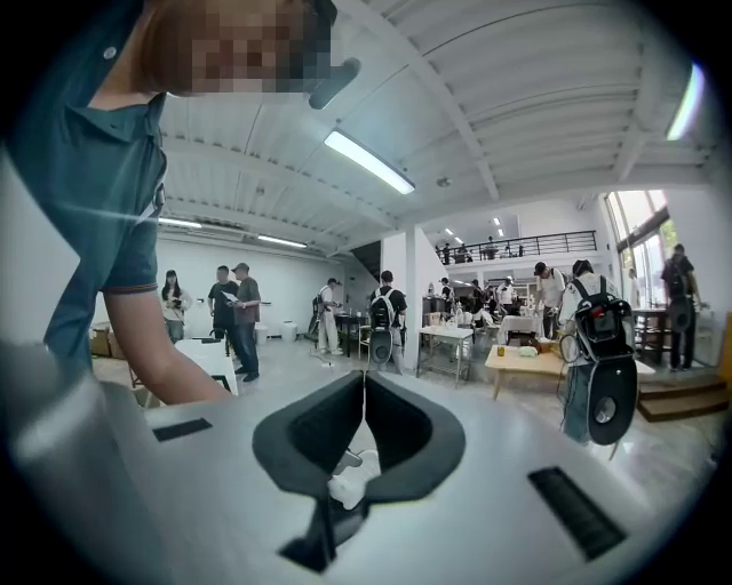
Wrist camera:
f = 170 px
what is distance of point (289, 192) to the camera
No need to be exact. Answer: About 2.4 m.
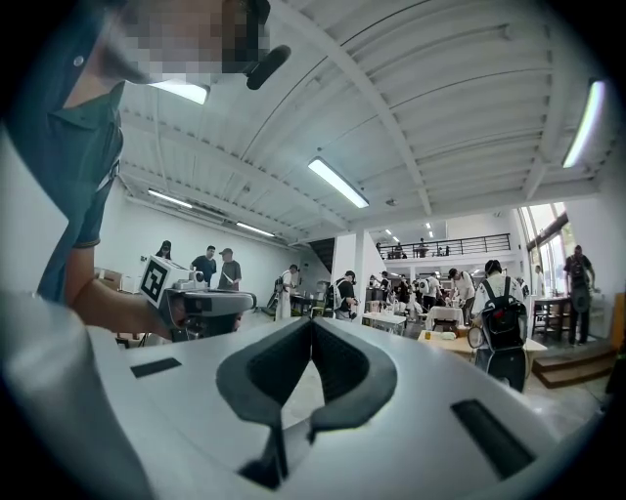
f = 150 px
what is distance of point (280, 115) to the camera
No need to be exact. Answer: About 1.2 m.
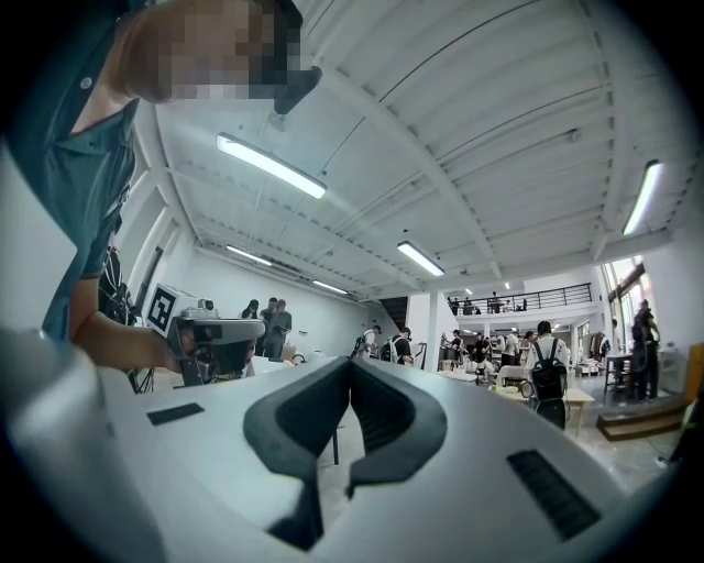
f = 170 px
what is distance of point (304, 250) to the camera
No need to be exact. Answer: About 3.5 m.
